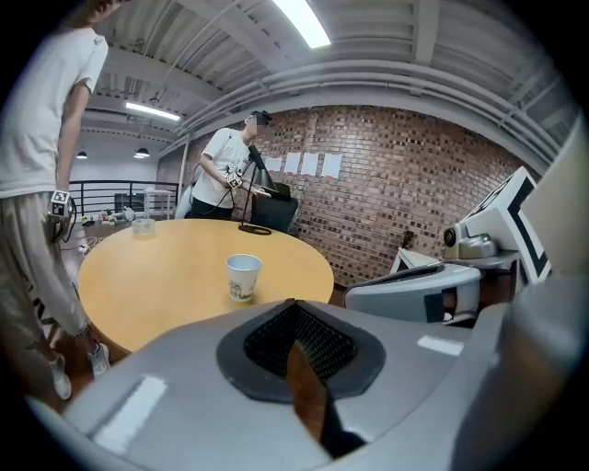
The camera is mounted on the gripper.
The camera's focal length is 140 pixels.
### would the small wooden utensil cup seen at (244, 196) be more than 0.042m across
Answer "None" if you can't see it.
None

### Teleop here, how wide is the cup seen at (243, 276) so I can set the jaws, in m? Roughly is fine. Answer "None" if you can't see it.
0.06m

